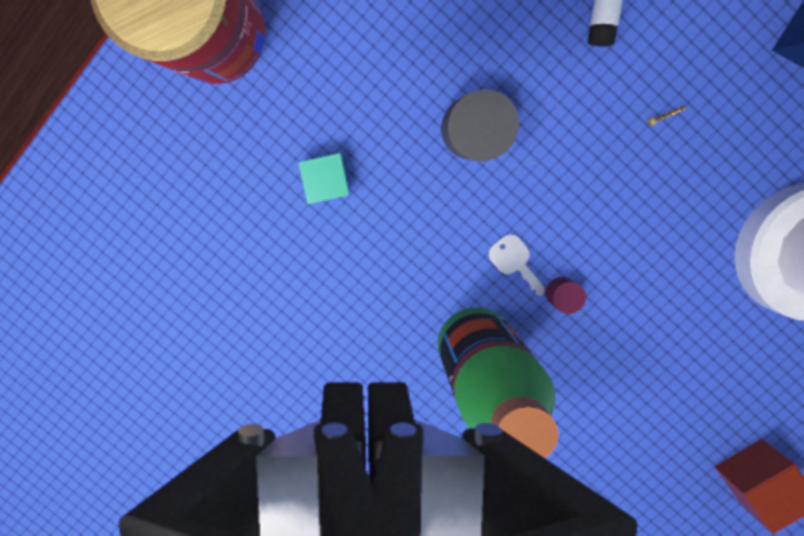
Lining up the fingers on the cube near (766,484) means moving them 0.27 metres right and 0.17 metres down.
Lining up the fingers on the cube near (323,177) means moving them 0.02 metres left and 0.03 metres up.
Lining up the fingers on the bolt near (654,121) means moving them 0.19 metres right and 0.06 metres up.
